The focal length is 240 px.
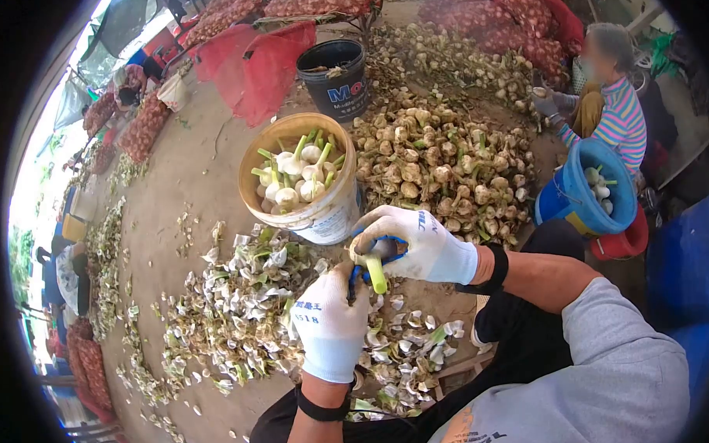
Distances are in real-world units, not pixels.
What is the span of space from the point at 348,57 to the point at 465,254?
1084 mm

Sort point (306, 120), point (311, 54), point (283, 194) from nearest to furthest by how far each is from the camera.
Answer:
point (283, 194) → point (306, 120) → point (311, 54)

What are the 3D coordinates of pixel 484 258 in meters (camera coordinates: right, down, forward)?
(0.164, 0.046, 0.271)

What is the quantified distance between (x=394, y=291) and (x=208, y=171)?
1168 millimetres

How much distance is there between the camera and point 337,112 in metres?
1.001

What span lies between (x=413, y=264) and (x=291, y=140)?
0.609 m

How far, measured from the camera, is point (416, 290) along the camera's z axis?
2.554ft

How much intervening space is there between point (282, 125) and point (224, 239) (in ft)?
2.085

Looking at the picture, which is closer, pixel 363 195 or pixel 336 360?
pixel 336 360

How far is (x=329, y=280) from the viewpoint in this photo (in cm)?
26.0

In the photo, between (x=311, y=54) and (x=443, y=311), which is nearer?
(x=443, y=311)

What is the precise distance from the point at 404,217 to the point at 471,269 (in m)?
0.109

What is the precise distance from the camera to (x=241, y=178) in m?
0.609

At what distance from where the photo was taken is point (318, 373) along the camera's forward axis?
24.4cm

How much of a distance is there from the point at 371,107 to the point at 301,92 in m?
0.471

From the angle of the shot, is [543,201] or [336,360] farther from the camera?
[543,201]

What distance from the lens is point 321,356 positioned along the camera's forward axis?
23.9 centimetres

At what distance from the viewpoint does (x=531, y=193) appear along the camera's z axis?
0.889 metres

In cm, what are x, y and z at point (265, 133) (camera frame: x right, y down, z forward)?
(-27.0, -26.4, 65.0)

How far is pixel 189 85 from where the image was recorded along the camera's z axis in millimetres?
1691

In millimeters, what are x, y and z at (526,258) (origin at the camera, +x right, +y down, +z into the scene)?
(233, 49, 263)

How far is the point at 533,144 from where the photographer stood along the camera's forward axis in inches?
37.80

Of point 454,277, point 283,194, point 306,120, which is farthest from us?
point 306,120
